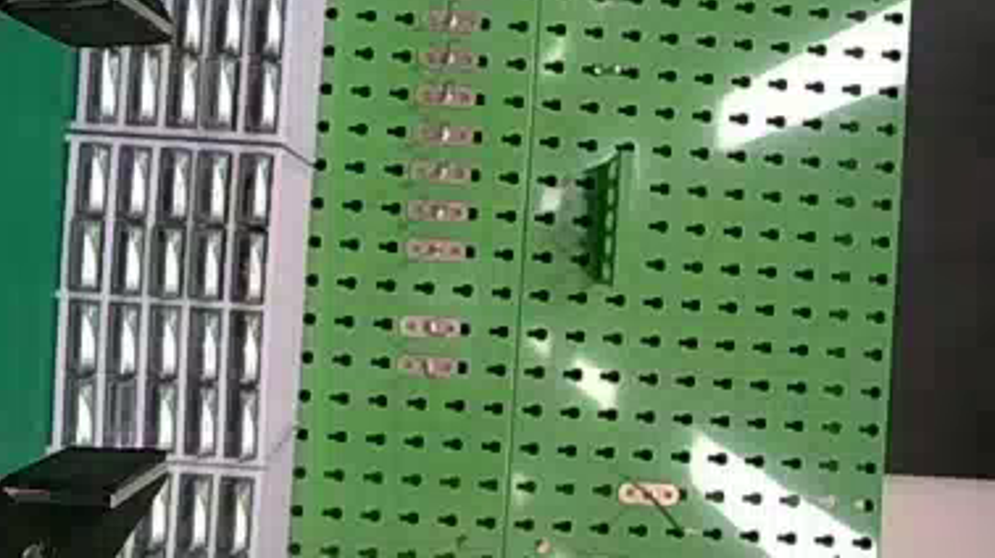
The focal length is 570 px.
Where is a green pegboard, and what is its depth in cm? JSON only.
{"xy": [669, 293], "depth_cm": 74.2}
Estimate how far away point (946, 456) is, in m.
0.812
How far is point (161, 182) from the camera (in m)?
0.577
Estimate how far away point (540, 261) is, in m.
0.739
